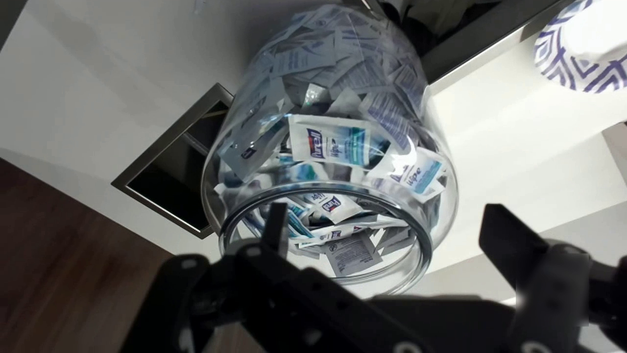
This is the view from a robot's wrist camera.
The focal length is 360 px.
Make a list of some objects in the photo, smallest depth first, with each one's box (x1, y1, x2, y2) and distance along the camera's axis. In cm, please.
- Purell wipe packet: [324, 87, 362, 118]; 25.1 cm
- Purell wipe packet: [359, 92, 418, 154]; 25.4 cm
- clear glass jar: [202, 5, 458, 298]; 25.6 cm
- Purell wipe packet: [299, 83, 331, 115]; 25.7 cm
- Purell wipe packet: [366, 146, 444, 202]; 25.8 cm
- Purell wipe packet: [289, 115, 370, 166]; 26.5 cm
- Purell wipe packet: [329, 56, 391, 99]; 26.8 cm
- Purell wipe packet: [220, 120, 289, 182]; 27.9 cm
- Purell wipe packet: [270, 34, 336, 77]; 28.8 cm
- Purell wipe packet: [303, 193, 363, 224]; 31.6 cm
- Purell wipe packet: [338, 214, 408, 229]; 31.8 cm
- Purell wipe packet: [381, 230, 416, 256]; 32.8 cm
- Purell wipe packet: [376, 227, 410, 250]; 35.6 cm
- Purell wipe packet: [299, 225, 367, 248]; 35.9 cm
- Purell wipe packet: [325, 233, 382, 277]; 38.1 cm

